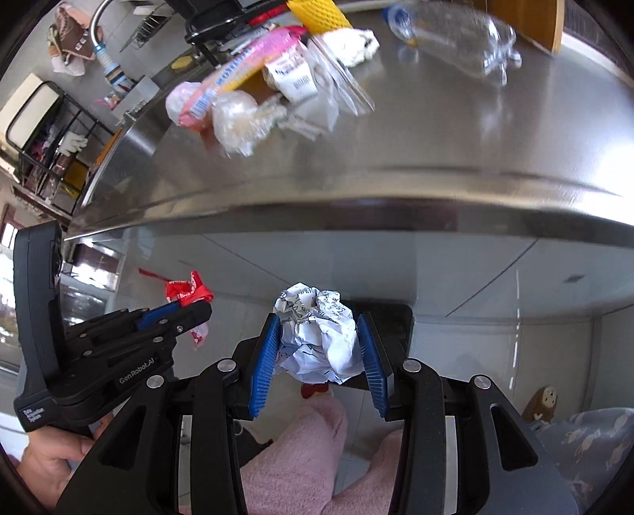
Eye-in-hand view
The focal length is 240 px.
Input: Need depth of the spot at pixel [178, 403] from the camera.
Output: The depth of the spot at pixel [178, 403] is 6.1 centimetres.
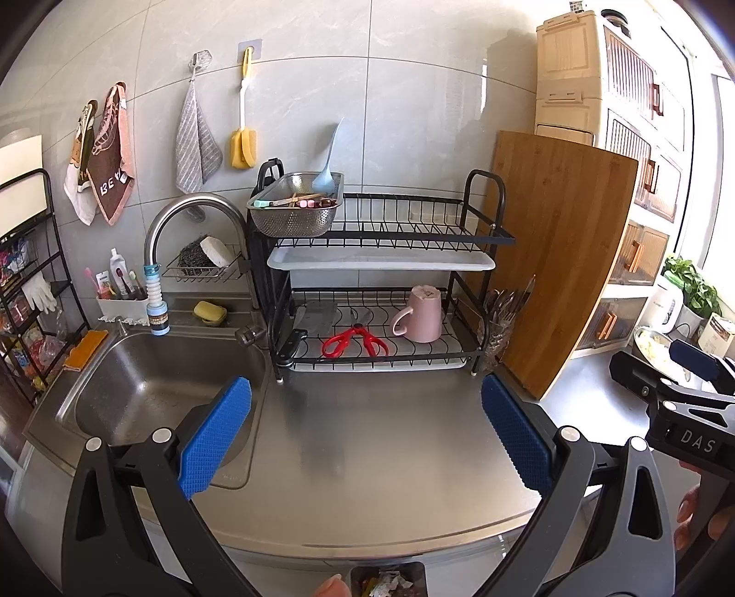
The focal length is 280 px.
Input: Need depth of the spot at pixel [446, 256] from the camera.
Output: The depth of the spot at pixel [446, 256] is 43.6 centimetres.
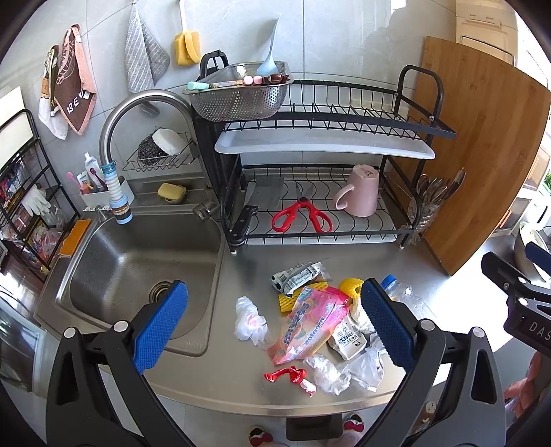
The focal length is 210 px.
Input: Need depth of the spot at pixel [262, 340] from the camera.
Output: The depth of the spot at pixel [262, 340] is 32.0 centimetres.
